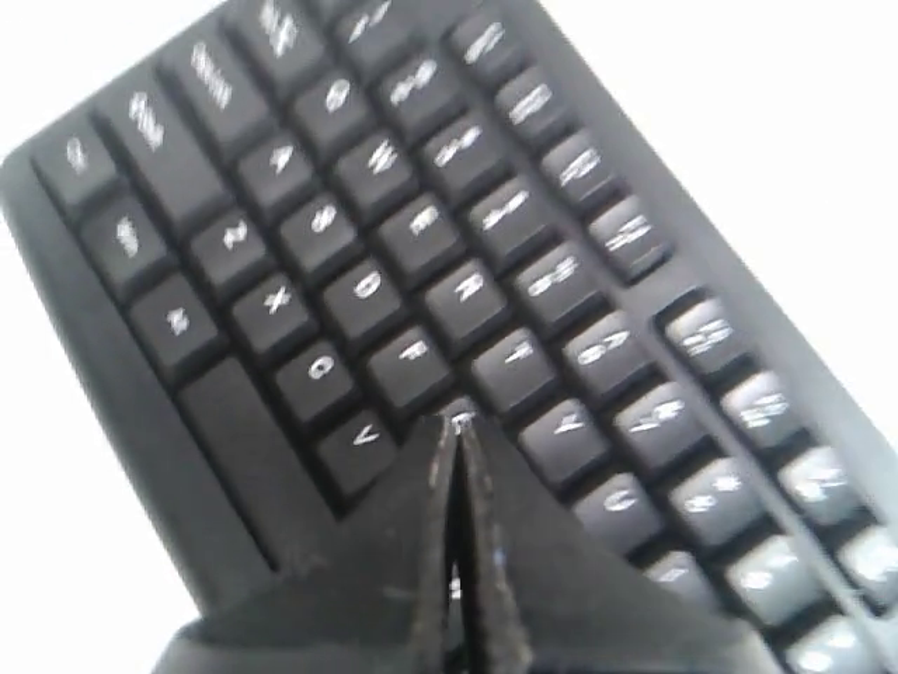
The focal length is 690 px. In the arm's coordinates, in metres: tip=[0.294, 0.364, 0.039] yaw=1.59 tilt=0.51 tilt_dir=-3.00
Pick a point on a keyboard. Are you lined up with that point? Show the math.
Keyboard: pixel (351, 211)
Going straight down, the gripper lands at: (462, 486)
Error right in the picture ≈ -0.028 m
Error up in the picture ≈ 0.063 m
Picture right, in the arm's axes = (cos(yaw), sin(yaw)) = (cos(1.59), sin(1.59)) = (-0.019, 1.000)
Picture up, in the arm's axes = (-sin(yaw), cos(yaw)) = (-1.000, -0.019)
Move = error right × picture right + error up × picture up = -0.028 × (-0.019, 1.000) + 0.063 × (-1.000, -0.019) = (-0.062, -0.029) m
New position = tip + move = (0.294, 0.364) + (-0.062, -0.029) = (0.232, 0.335) m
Length of the move = √((-0.062)² + (-0.029)²) = 0.068 m
Lined up (within 0.02 m)? 0.068 ≥ 0.02, so no
